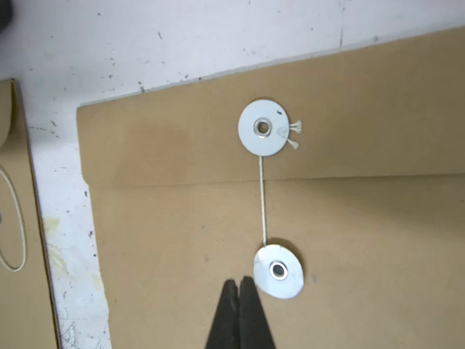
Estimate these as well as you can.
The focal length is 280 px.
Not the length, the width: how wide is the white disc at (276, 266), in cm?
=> 2.4 centimeters
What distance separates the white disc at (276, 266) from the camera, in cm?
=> 13.4 centimeters
